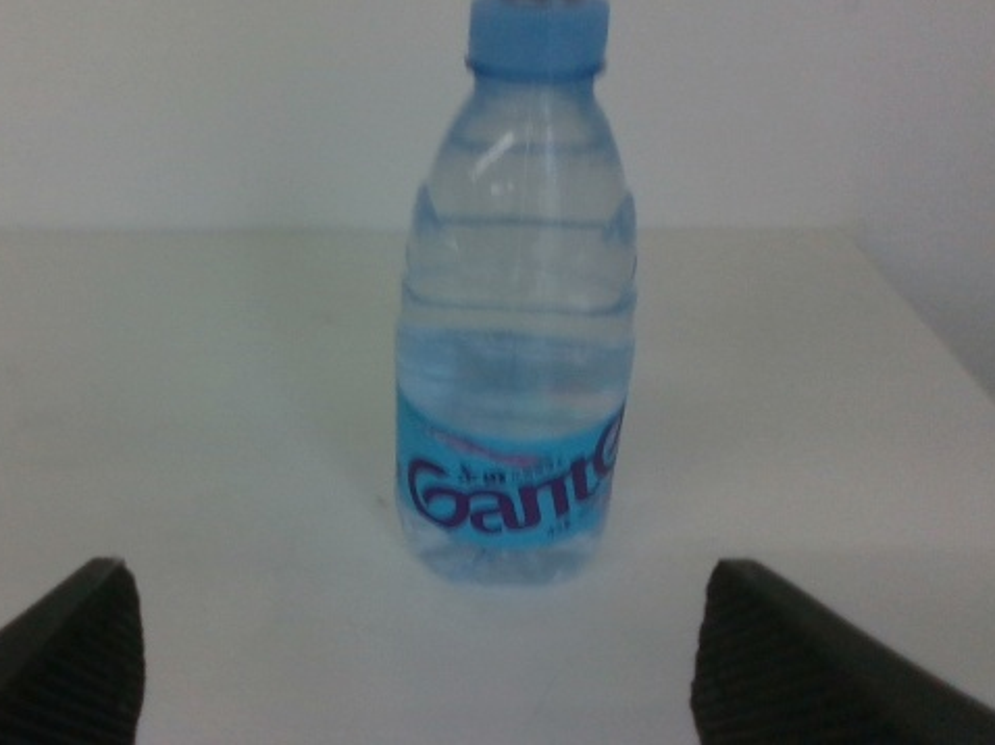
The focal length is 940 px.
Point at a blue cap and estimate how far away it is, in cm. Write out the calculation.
Position in the image: (540, 34)
Edges: (471, 38), (606, 38)
Apparent size = 606 - 471 = 135 px
Real size ≈ 2.9 cm
Distance from the camera = focal length × real size / apparent size = 940 × 2.9 / 135 = 20.2 cm
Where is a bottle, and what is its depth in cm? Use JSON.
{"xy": [517, 315], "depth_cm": 22.7}
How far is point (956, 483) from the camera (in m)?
0.326
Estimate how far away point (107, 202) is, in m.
0.511
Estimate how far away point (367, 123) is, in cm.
48.0
